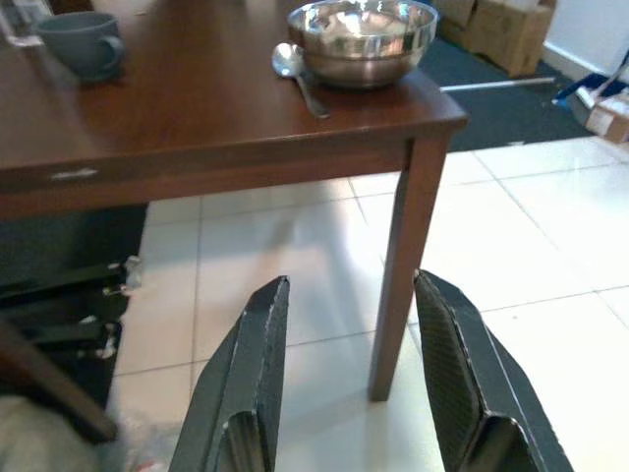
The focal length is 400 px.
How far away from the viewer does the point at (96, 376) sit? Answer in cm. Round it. 87
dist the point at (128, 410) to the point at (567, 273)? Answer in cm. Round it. 116
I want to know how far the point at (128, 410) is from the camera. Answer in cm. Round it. 84
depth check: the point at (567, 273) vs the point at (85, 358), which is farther point at (567, 273)
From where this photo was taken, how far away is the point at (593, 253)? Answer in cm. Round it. 116
